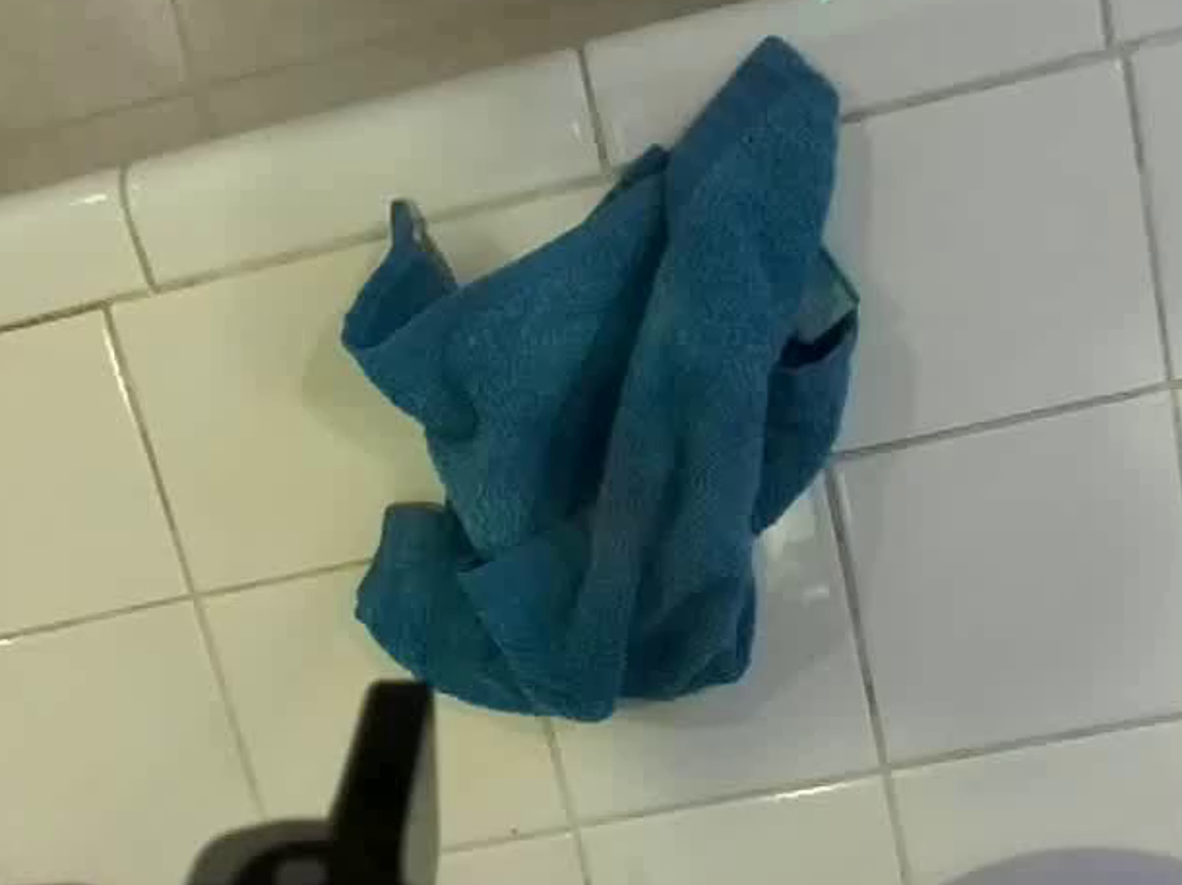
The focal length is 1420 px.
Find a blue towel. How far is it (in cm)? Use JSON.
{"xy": [622, 378], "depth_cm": 44.6}
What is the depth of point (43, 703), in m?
0.531
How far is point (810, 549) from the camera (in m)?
0.481
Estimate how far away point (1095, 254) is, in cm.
44.5
